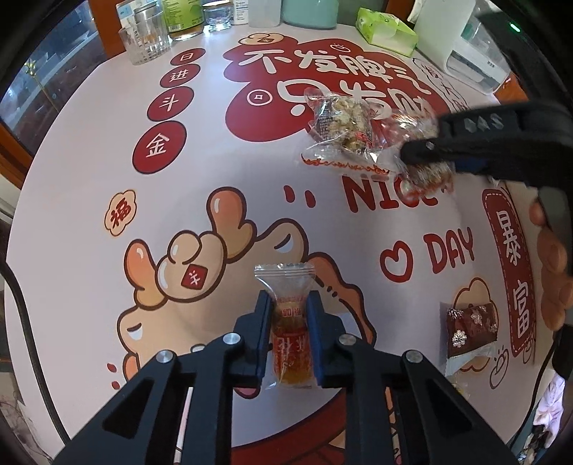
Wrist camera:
The orange candy packet at (291, 324) has a depth from the camera of 10.5 centimeters.
The spot at (125, 272) has a depth from the camera of 12.6 centimeters.
The spot at (330, 253) has a depth from the camera of 14.0 centimeters.
The spot at (312, 194) has a depth from the camera of 15.1 centimeters.
The spot at (249, 84) has a depth from the camera of 18.9 centimeters.
